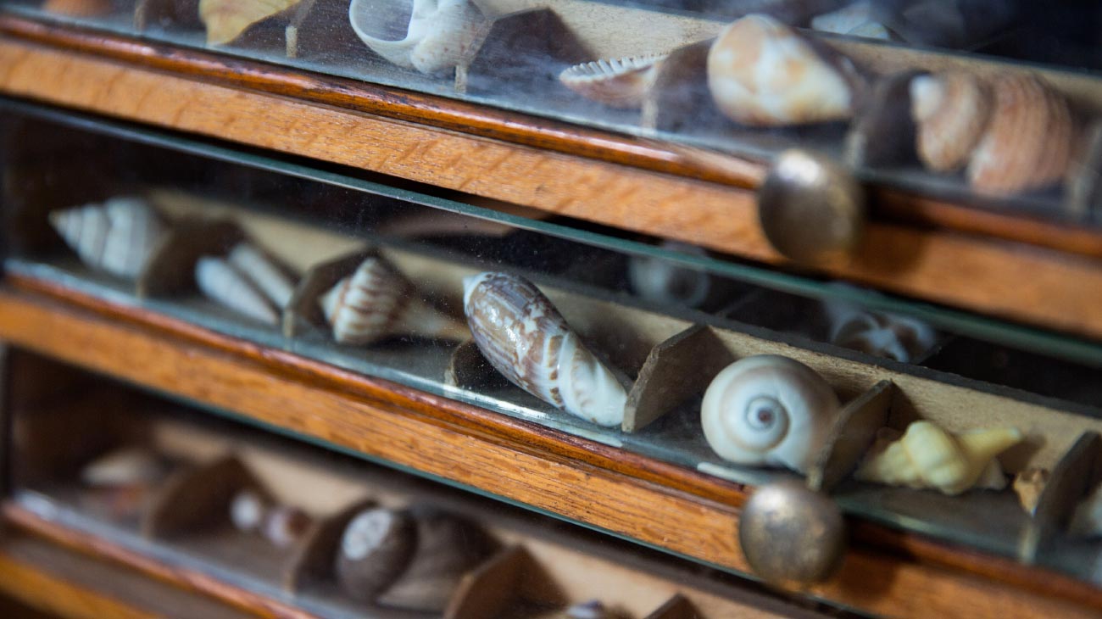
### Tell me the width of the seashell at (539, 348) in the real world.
2.0 cm wide.

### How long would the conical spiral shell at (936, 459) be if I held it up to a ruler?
around 3.8 cm

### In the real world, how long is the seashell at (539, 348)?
It's about 5.3 cm long.

